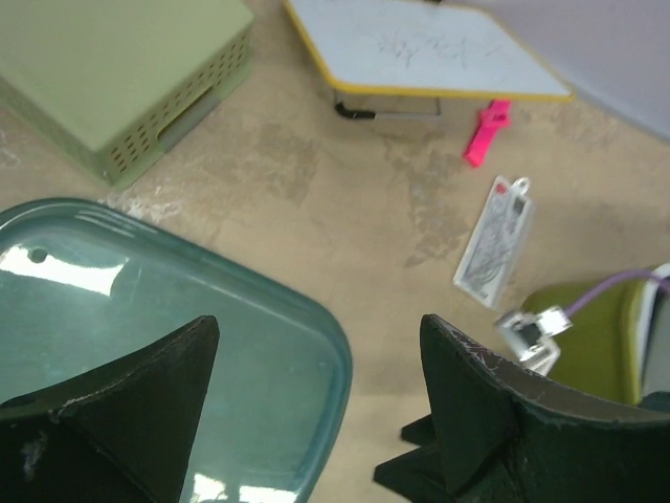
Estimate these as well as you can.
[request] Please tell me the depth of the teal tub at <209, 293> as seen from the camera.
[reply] 413 mm.
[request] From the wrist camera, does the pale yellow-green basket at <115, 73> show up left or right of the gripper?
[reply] Left.
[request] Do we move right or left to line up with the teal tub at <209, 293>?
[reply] Left.
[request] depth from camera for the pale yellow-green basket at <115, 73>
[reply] 320 mm.
